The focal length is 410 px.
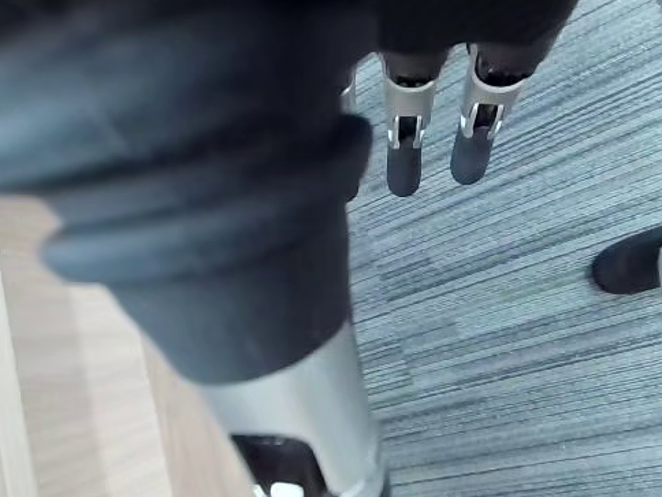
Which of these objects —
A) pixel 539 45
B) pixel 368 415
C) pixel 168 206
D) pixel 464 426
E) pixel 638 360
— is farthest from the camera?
pixel 464 426

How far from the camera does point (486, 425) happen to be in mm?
555

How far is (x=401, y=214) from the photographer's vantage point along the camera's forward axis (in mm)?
648

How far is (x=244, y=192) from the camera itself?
0.04m

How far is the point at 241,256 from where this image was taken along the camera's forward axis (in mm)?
46

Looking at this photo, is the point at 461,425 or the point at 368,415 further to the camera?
the point at 461,425

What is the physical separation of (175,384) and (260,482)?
750mm

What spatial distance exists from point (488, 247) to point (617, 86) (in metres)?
0.25

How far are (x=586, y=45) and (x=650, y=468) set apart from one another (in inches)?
21.20

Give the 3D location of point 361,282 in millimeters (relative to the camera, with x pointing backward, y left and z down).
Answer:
(-671, -50, 57)

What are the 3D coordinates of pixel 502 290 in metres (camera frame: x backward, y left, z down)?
(-0.563, -0.239, 0.060)

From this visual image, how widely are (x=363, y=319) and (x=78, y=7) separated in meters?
0.65

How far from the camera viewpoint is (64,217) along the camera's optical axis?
0.05m

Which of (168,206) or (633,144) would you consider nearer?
(168,206)

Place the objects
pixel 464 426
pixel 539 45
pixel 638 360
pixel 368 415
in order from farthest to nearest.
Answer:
pixel 464 426 → pixel 638 360 → pixel 539 45 → pixel 368 415

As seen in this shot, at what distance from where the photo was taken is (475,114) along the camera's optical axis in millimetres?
148

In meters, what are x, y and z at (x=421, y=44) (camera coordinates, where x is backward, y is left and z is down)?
(-0.073, -0.016, -0.035)

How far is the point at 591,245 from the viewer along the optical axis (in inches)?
20.33

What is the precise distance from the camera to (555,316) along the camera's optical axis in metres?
0.53

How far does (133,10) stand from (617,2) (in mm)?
687

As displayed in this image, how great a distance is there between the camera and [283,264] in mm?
48

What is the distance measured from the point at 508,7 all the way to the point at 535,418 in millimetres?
585

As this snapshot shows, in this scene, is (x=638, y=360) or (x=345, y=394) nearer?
(x=345, y=394)
